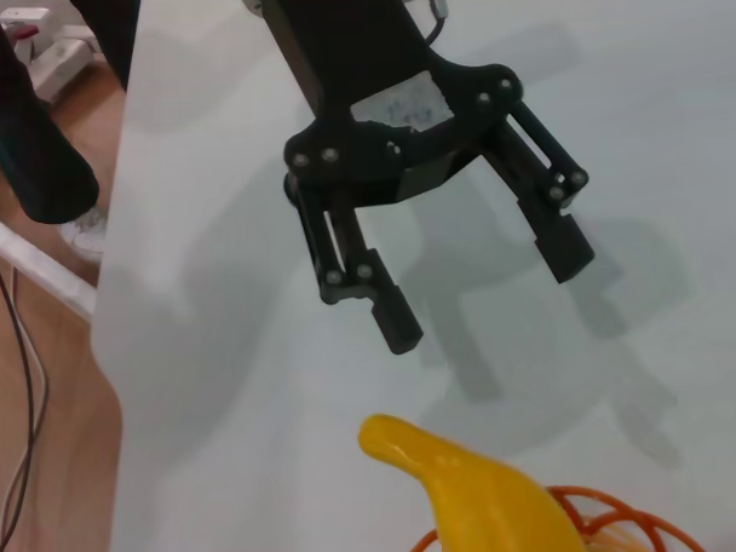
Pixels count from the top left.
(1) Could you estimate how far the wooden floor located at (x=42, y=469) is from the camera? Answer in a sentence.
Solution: Relative to the camera, the wooden floor located at (x=42, y=469) sits at a depth of 1255mm.
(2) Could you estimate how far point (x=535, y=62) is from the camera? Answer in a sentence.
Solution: Relative to the camera, point (x=535, y=62) sits at a depth of 447mm.
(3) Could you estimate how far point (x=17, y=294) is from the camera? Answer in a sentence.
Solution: Relative to the camera, point (x=17, y=294) sits at a depth of 1520mm.
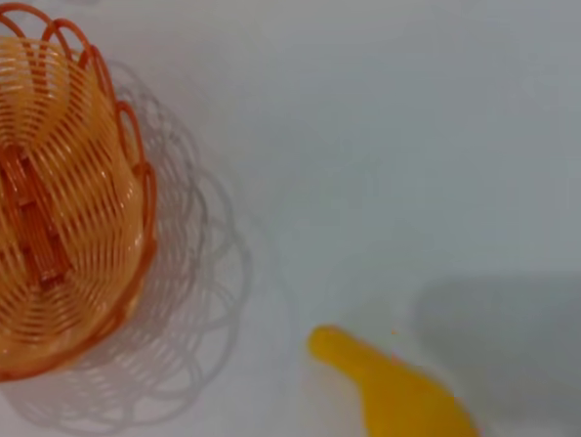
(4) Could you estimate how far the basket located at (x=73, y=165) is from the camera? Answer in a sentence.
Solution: Relative to the camera, the basket located at (x=73, y=165) sits at a depth of 277mm.
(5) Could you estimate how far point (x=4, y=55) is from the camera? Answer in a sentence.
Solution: Relative to the camera, point (x=4, y=55) sits at a depth of 292mm.
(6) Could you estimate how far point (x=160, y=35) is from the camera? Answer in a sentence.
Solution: Relative to the camera, point (x=160, y=35) sits at a depth of 318mm.
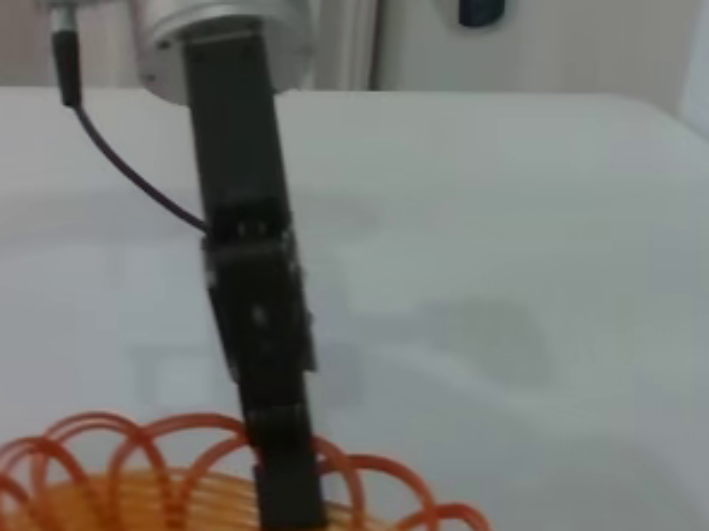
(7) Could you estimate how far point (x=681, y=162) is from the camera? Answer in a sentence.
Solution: Relative to the camera, point (x=681, y=162) sits at a depth of 860mm.
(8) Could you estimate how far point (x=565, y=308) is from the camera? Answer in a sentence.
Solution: Relative to the camera, point (x=565, y=308) sits at a depth of 651mm.
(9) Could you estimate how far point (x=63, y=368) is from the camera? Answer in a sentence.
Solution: Relative to the camera, point (x=63, y=368) sits at a depth of 556mm.
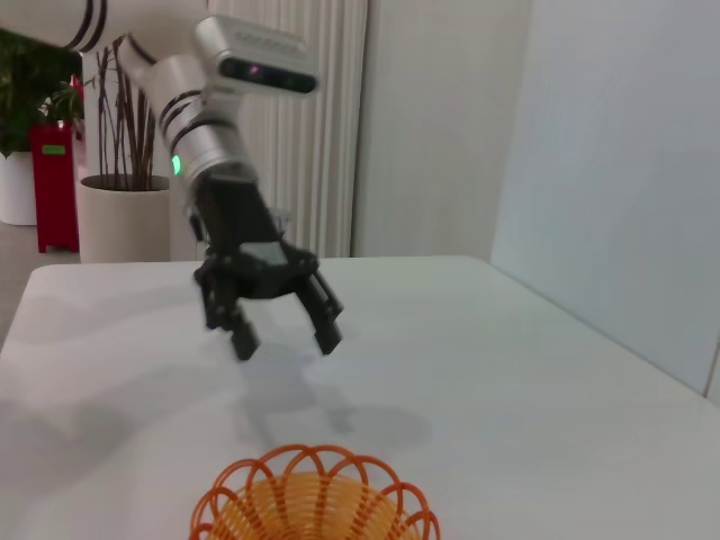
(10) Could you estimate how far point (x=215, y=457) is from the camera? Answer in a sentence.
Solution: Relative to the camera, point (x=215, y=457) sits at a depth of 475mm.
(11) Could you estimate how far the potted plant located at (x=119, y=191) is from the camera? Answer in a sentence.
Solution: Relative to the camera, the potted plant located at (x=119, y=191) sits at a depth of 2235mm.
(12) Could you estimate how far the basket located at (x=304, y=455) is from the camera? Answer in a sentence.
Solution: Relative to the camera, the basket located at (x=304, y=455) sits at a depth of 413mm.
